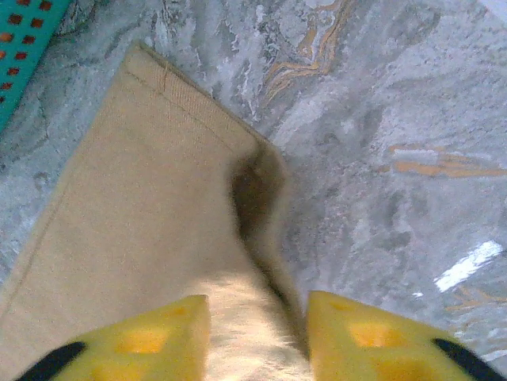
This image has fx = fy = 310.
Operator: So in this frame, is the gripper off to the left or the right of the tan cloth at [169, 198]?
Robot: right
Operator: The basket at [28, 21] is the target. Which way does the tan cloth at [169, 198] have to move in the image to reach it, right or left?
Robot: left
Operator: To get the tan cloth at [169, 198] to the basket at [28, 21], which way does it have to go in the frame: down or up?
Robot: up
